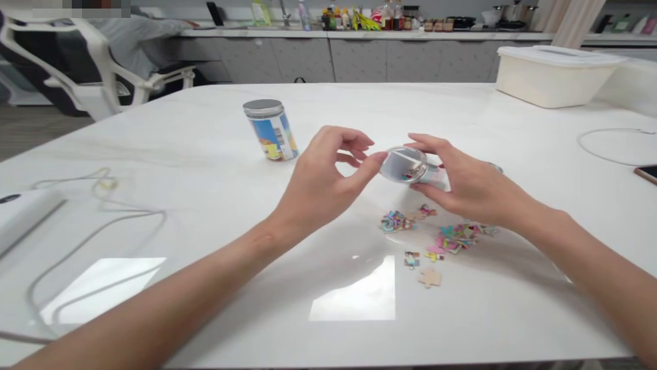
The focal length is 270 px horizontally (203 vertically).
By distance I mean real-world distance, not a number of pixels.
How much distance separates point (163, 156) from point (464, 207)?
1.674ft

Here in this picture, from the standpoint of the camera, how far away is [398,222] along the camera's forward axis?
32.0 centimetres

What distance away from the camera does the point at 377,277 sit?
272 mm

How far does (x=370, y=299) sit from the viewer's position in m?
0.26

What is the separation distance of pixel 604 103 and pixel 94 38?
7.082 feet

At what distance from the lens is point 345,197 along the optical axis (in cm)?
23.2

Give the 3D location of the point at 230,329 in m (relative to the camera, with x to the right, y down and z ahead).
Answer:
(-0.073, 0.151, 0.265)

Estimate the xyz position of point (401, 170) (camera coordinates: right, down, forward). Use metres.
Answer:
(0.089, -0.024, 0.315)

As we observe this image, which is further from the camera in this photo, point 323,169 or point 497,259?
point 497,259

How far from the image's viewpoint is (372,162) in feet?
0.79

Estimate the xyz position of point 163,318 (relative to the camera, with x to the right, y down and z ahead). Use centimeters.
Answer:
(-10.3, 11.4, 22.8)

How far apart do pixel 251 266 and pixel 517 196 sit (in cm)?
23.3

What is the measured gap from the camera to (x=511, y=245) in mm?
264

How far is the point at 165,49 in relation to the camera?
2012 mm

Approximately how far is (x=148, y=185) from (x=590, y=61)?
0.89 m

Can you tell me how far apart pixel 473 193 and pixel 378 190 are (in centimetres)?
16.9

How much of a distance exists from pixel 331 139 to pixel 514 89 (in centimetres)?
69.1

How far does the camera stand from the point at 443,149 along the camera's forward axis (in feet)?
0.76

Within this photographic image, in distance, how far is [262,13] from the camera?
209.1cm
